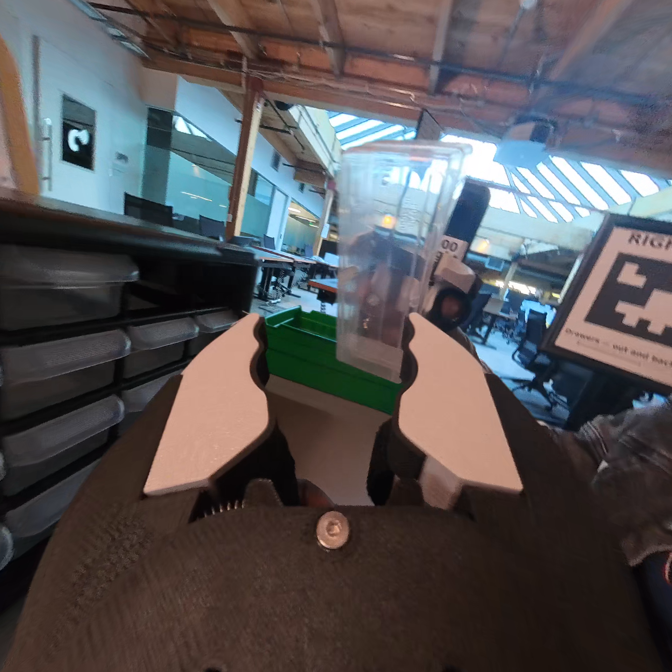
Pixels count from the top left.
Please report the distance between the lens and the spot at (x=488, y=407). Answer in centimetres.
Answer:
7.8 centimeters
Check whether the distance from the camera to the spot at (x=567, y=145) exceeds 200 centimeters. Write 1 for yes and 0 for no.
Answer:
1
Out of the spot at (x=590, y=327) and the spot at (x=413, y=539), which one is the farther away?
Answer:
The spot at (x=590, y=327)
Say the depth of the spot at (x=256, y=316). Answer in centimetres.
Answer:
11.8 centimeters
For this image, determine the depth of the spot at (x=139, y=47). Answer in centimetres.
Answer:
389.9 centimeters
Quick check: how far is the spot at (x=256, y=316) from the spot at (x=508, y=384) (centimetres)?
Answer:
425.5 centimeters
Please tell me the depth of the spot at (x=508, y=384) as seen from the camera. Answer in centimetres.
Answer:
365.7 centimeters
